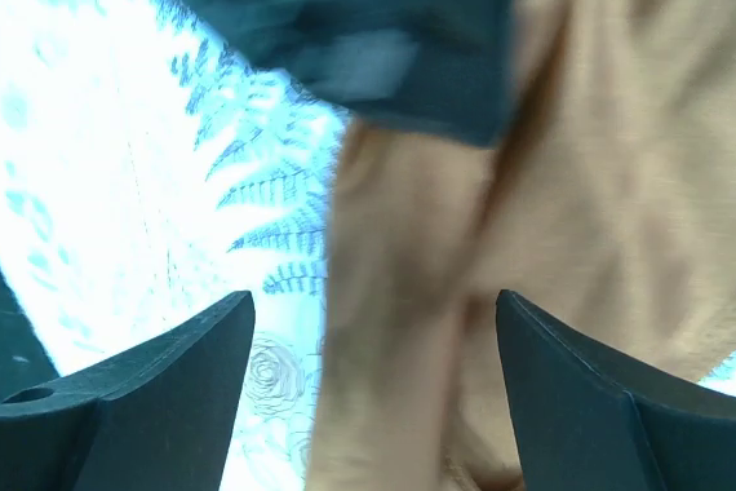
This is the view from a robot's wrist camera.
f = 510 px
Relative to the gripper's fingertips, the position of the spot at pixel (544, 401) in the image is lower.
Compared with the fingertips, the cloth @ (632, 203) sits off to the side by 8 cm right.
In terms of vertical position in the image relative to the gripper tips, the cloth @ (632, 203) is further up.
